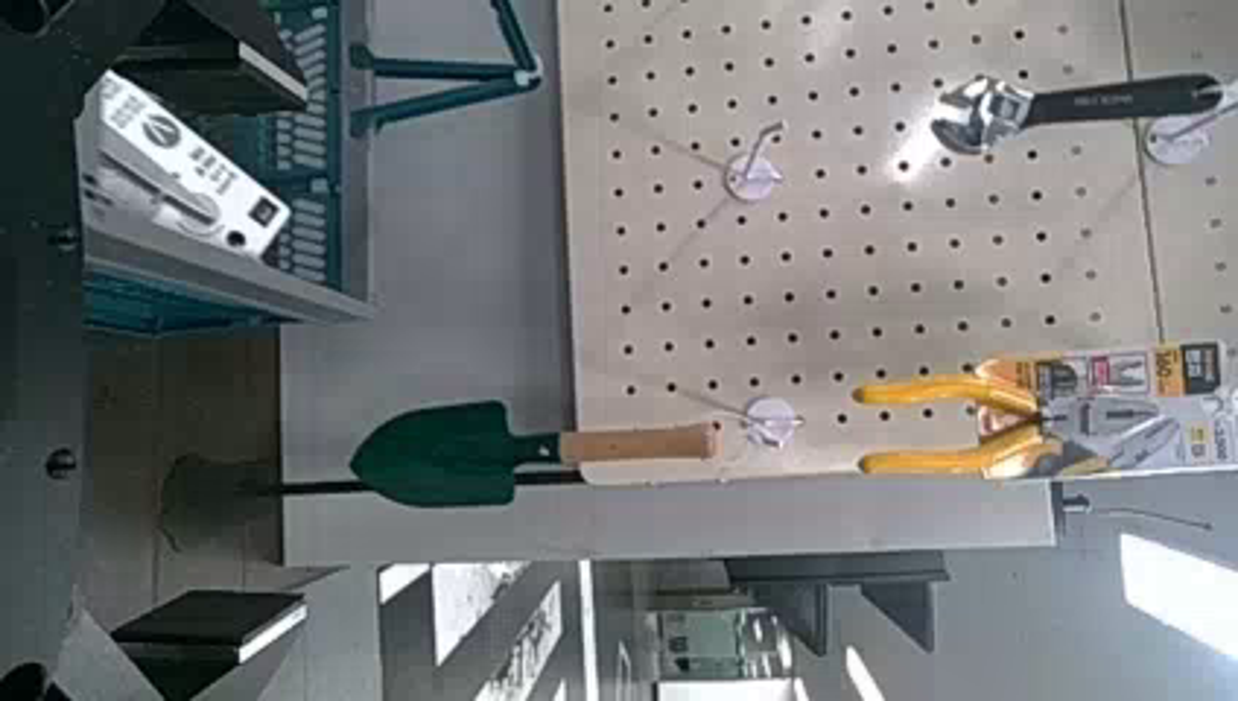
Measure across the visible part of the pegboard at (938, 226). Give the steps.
Actual span: about 39.4 cm
Opposite edges: (572, 243), (1143, 217)
Span in the image = sqrt((1143 - 572)^2 + (243 - 217)^2) = 572 px
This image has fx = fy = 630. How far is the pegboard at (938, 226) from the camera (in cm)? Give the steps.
Distance = focal length * actual span / span in the image = 630 * 39.4 / 572 = 43.4 cm
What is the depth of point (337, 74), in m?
0.402
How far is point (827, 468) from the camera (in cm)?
43.5
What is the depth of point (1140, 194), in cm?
42.6
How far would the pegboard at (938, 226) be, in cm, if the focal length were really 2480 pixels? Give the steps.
Distance = focal length * actual span / span in the image = 2480 * 39.4 / 572 = 170.8 cm
